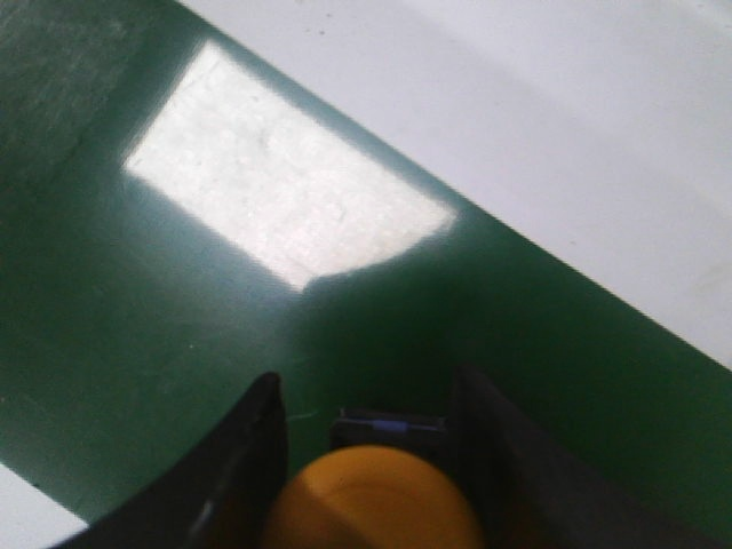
Operator: Compared with the point at (252, 528), is the point at (458, 323) closer to the camera? Write 1 for yes and 0 for no.
Robot: 0
Operator: Compared with the point at (526, 478), is the point at (101, 71) closer to the camera? Write 1 for yes and 0 for no.
Robot: 0
Operator: Estimate the camera's range to the point at (244, 135). Report lengths in m. No need to be exact. Reply in plain English.
Robot: The point at (244, 135) lies at roughly 0.18 metres from the camera.
Operator: What's the straight distance from the point at (458, 323) over to the point at (101, 71)? Report lengths in m. No need to be exact. Reply in plain English.
Robot: The segment joining the point at (458, 323) and the point at (101, 71) has a length of 0.14 metres.
Operator: In this picture, how far from the camera is the point at (176, 85)? Report lengths in m. No need to be exact. Reply in plain English.
Robot: From the lens, the point at (176, 85) is about 0.18 metres away.
Operator: I want to know how far the point at (252, 528) is from the point at (526, 478). Report lengths in m. No need to be exact. Reply in plain English.
Robot: Measured in 3D, the distance from the point at (252, 528) to the point at (526, 478) is 0.04 metres.
